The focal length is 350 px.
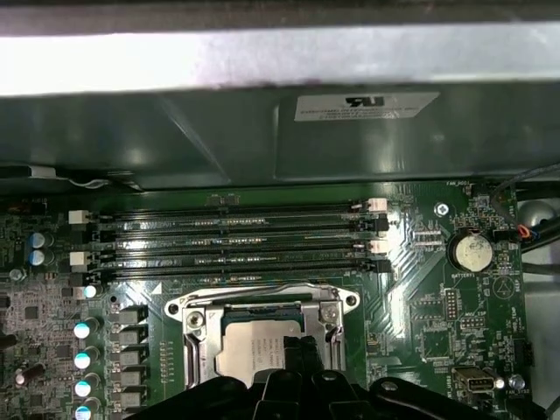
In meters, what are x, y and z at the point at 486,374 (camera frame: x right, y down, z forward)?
(0.105, 0.082, 0.175)

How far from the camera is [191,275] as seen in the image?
18.3 cm

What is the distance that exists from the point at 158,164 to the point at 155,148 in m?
0.026

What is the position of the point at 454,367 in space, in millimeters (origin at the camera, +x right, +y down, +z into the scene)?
(94, 83, 185)

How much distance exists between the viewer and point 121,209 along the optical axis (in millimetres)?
184

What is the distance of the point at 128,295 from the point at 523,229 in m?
0.205

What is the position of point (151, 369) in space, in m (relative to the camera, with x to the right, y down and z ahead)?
(-0.068, 0.082, 0.181)

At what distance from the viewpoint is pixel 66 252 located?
0.600 feet

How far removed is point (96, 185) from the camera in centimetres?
16.8

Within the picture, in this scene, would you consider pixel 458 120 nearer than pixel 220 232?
Yes

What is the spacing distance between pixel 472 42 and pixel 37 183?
0.590 feet

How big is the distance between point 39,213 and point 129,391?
10.5cm

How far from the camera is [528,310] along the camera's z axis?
20.2 cm

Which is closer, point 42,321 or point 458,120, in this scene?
point 458,120

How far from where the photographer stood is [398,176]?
0.180 m

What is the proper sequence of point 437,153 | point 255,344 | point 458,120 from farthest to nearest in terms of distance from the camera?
point 255,344, point 437,153, point 458,120

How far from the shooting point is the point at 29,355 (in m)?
0.179

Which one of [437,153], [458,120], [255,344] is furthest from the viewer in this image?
[255,344]

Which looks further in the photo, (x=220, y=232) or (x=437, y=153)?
(x=220, y=232)

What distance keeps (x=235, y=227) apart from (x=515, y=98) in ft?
0.447

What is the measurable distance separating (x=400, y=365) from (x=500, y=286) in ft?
0.231

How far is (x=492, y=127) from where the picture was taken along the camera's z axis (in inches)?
3.87

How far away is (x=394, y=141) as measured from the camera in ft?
0.360
